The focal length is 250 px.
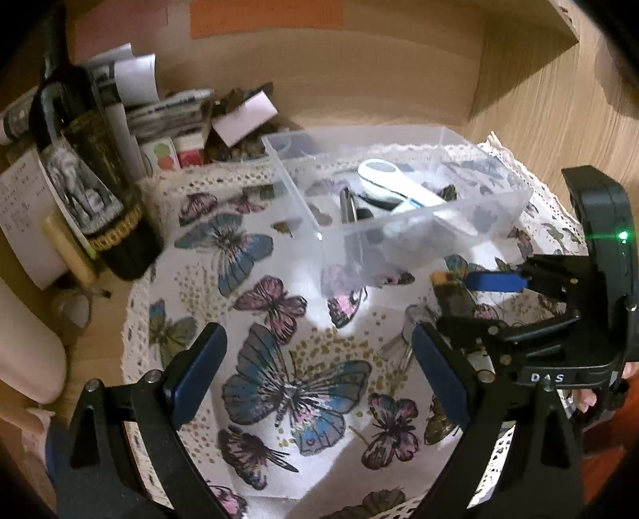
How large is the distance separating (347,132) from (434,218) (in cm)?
15.3

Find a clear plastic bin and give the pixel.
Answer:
[515,196]

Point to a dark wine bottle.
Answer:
(84,168)

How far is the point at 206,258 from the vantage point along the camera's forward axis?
0.654 ft

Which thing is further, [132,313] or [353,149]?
[353,149]

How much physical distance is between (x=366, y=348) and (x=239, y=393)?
0.294 feet

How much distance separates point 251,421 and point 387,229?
0.14 m

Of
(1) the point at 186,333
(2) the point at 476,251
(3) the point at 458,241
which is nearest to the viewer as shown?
(1) the point at 186,333

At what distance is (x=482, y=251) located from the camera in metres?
0.22

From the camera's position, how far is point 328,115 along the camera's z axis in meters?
0.34

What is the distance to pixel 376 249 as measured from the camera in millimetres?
154

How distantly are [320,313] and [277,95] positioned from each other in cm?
29.9

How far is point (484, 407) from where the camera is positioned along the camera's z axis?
0.05 meters

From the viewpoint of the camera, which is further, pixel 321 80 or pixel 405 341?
pixel 321 80

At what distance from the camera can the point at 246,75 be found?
0.25 m

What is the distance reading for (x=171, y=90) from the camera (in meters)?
0.22

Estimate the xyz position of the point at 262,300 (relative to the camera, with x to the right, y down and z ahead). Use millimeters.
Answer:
(-43, 31, 178)

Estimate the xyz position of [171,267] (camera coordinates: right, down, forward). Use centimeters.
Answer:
(-13.2, 0.8, 19.1)

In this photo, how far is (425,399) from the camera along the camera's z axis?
133 millimetres
